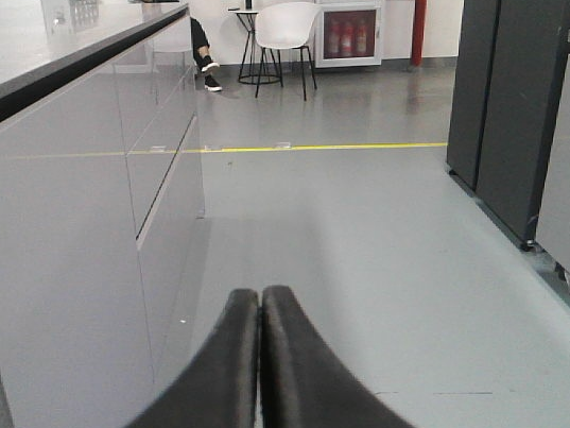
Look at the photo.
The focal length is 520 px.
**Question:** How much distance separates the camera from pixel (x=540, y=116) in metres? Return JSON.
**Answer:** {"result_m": 1.86}

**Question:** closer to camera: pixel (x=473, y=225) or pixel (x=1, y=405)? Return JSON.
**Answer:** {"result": "pixel (x=1, y=405)"}

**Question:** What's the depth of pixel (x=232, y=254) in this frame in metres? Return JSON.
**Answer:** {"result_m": 2.04}

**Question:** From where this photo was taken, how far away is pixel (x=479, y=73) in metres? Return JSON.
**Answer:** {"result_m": 2.35}

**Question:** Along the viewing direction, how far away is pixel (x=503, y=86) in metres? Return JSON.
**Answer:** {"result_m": 2.13}

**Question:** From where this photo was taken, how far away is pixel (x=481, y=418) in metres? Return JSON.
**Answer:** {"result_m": 1.31}

